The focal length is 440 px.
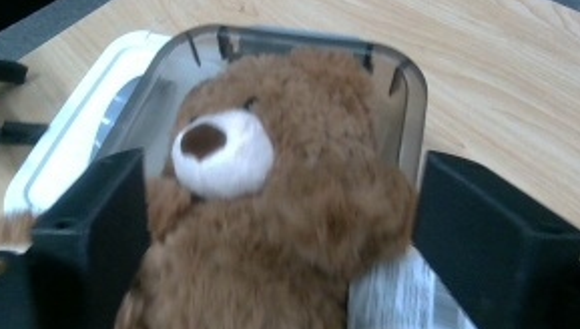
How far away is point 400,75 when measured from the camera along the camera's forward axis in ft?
0.828

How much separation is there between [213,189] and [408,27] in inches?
12.04

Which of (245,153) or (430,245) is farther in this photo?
(245,153)

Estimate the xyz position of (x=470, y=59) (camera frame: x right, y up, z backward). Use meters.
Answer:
(0.163, 0.096, -0.417)

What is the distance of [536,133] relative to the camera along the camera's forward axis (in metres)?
0.372

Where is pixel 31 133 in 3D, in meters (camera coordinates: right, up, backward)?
(-0.239, 0.029, -0.378)

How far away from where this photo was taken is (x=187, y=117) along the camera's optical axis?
0.265 m

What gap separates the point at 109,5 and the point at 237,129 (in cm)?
37.5

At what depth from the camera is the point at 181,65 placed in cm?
28.0

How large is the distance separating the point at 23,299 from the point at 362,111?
8.40 inches

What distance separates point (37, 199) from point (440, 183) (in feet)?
1.232

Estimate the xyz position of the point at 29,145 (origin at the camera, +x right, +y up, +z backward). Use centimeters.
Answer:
(-25.7, 1.9, -40.2)

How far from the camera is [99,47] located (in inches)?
18.40

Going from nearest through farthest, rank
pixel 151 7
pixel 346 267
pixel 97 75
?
1. pixel 346 267
2. pixel 97 75
3. pixel 151 7

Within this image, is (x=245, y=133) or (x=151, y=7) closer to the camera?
(x=245, y=133)

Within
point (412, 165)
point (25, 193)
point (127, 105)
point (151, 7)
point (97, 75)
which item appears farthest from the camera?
point (151, 7)

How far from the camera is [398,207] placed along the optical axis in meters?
0.201

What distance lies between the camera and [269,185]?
0.224 m

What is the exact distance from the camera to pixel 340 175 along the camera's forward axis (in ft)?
0.697

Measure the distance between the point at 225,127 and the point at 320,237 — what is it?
0.079 meters

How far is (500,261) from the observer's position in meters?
0.079

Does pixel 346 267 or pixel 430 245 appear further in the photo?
pixel 346 267

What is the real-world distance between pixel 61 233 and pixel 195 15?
45.9 cm
